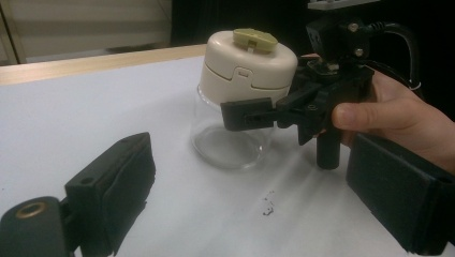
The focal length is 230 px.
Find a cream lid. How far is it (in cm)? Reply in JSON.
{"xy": [247, 59], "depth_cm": 16.8}
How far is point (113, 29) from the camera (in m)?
1.480
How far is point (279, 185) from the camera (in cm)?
23.1
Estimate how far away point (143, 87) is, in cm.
33.0
